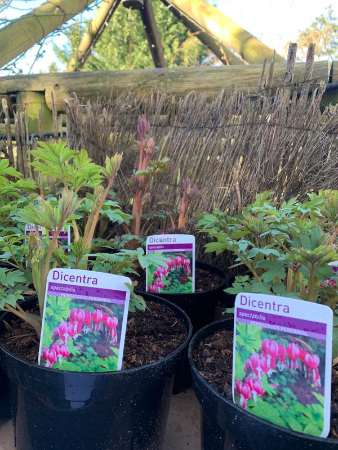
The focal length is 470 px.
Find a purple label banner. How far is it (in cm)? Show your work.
Location: (282, 323)
Edges: (237, 314), (325, 331)
Size in the image = √((325 - 237)² + (331 - 314)²) = 90 px
Actual size ≈ 8.3 cm
Depth = focal length × actual size / size in the image = 470 × 8.3 / 90 = 43.3 cm
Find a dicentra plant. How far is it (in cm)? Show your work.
Location: (143, 182)
Edges: (133, 248), (149, 122)
Size in the image = √((149 - 133)² + (248 - 122)²) = 127 px
Actual size ≈ 21.4 cm
Depth = focal length × actual size / size in the image = 470 × 21.4 / 127 = 79.2 cm
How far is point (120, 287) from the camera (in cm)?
48.9
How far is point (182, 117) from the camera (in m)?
0.919
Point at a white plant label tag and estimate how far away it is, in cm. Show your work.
Location: (284, 361)
Edges: (266, 295), (302, 432)
Size in the image = √((302 - 266)² + (432 - 295)²) = 142 px
Actual size ≈ 13.0 cm
Depth = focal length × actual size / size in the image = 470 × 13.0 / 142 = 43.0 cm
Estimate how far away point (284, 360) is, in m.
0.434
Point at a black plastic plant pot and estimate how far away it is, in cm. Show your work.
Location: (196, 316)
Edges: (176, 392), (209, 264)
Size in the image = √((209 - 176)² + (392 - 264)²) = 132 px
Actual size ≈ 19.4 cm
Depth = focal length × actual size / size in the image = 470 × 19.4 / 132 = 69.1 cm
